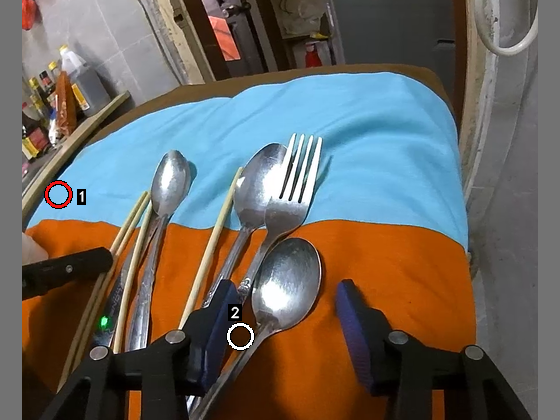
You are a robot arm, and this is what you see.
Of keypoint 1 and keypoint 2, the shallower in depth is keypoint 2.
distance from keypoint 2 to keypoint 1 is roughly 33.5 cm
